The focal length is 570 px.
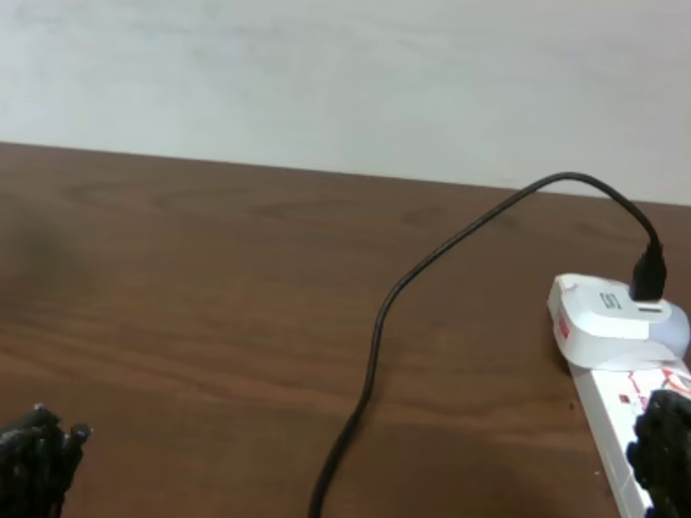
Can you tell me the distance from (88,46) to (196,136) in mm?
140

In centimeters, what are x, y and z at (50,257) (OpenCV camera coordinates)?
(-23.5, -0.2, 44.9)

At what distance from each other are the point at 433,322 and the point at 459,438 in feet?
0.335

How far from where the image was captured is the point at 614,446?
0.293 metres

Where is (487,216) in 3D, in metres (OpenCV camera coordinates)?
(0.126, -0.038, 0.508)

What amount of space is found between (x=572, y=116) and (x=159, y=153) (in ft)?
1.444

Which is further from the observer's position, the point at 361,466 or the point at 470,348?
the point at 470,348

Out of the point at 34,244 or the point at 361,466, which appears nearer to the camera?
the point at 361,466

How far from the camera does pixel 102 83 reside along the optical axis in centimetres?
59.9

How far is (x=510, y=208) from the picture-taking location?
0.558 meters

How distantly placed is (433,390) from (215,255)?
0.214m

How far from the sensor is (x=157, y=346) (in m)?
0.365

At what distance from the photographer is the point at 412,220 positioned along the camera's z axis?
52.9cm

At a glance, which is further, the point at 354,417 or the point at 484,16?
the point at 484,16

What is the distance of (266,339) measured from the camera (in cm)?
37.7

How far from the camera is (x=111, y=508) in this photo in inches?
10.50

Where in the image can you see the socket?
[623, 436]

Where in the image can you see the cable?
[377, 339]

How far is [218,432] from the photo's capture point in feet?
1.013
